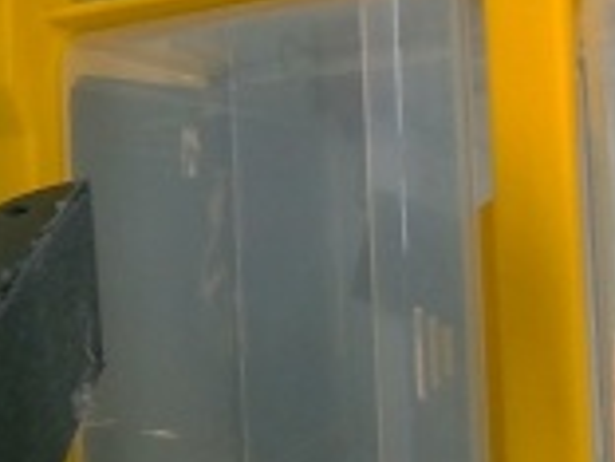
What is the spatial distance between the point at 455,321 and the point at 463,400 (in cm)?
1.2

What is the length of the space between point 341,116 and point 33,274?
72mm

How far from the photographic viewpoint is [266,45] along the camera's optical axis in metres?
0.146

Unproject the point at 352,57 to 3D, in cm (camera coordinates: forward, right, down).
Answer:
(13.9, 0.7, -2.8)

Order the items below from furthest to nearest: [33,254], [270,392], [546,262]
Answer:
[270,392], [546,262], [33,254]

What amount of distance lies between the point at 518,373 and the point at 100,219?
0.270 ft

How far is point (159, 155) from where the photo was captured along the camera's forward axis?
15.7 centimetres

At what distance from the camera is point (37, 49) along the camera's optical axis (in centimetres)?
15.8

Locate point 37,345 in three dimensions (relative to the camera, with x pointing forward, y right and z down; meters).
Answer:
(0.082, -0.026, 0.011)

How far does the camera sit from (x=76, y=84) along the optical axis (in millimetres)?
161

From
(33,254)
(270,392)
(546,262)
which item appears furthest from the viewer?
(270,392)

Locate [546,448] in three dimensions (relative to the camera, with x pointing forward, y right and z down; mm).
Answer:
(126, 34, 31)

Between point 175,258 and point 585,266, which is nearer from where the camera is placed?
point 585,266

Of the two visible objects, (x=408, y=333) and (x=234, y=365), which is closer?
(x=408, y=333)

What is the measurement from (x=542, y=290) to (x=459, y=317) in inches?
0.50

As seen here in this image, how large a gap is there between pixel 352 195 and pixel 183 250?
35mm

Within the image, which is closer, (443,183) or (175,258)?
(443,183)

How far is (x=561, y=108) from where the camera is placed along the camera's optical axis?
0.121 metres

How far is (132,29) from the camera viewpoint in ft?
0.513

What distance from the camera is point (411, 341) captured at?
128mm

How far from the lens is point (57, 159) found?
16.1 centimetres

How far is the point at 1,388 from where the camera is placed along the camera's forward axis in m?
0.073
